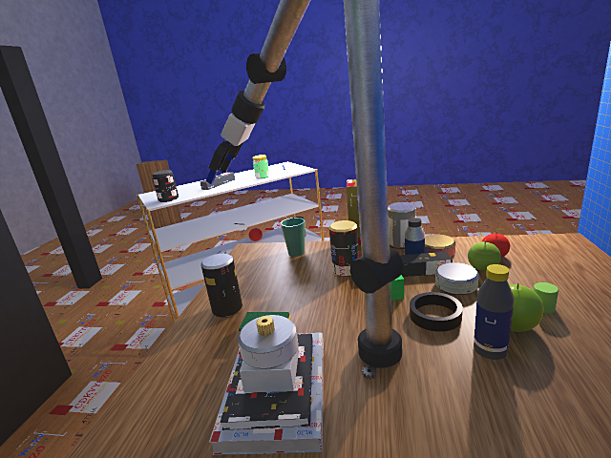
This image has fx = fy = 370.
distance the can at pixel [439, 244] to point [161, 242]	122 cm
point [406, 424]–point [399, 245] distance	54 cm
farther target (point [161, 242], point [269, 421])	point [161, 242]
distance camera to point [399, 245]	99 cm
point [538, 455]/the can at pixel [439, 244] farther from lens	the can at pixel [439, 244]
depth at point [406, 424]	50 cm
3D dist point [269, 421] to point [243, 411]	4 cm
